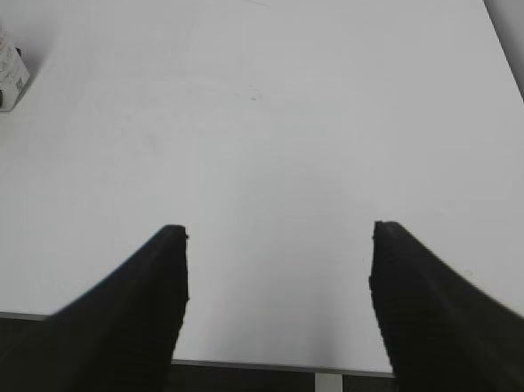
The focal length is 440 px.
Depth-wise, along the approach, the bottle near (12,73) lies in front of the fingers by 32.1 cm.
Measured against the claw, the bottle near (12,73) lies left.
